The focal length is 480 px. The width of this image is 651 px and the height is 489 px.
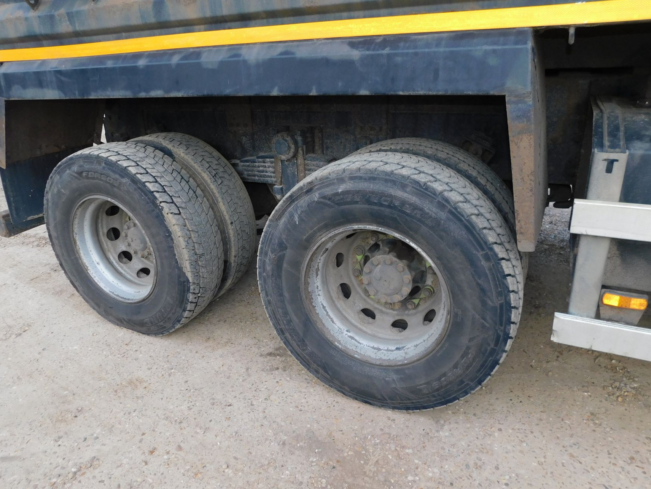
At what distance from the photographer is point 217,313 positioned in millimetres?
3361

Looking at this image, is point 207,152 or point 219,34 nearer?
point 219,34

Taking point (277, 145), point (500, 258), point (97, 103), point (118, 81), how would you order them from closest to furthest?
point (500, 258)
point (118, 81)
point (277, 145)
point (97, 103)

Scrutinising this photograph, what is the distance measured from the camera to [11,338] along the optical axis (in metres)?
3.18

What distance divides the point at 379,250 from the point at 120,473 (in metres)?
1.59

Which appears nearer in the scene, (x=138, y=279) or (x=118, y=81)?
(x=118, y=81)

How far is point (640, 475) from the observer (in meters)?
2.07

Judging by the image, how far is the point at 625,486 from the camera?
6.64 feet

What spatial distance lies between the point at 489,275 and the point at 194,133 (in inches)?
83.4

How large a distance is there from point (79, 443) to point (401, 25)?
7.82 feet

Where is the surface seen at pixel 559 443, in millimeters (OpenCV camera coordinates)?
(1071, 909, 2236)

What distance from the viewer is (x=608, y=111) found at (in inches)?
78.1

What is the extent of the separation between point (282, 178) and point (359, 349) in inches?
44.9

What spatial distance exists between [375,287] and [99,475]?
1.54 m

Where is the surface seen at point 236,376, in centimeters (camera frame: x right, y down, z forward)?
(-51, 76, 275)

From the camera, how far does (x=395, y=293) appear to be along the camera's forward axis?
95.4 inches

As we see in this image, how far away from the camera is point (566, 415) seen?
2.39 meters

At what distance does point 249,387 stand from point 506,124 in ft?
6.45

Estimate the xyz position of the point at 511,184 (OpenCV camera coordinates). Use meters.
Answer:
(1.11, -0.36, 2.90)

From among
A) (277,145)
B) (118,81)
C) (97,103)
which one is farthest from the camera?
(97,103)

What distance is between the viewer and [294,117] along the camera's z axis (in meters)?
2.76

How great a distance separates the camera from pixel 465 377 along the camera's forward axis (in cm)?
217
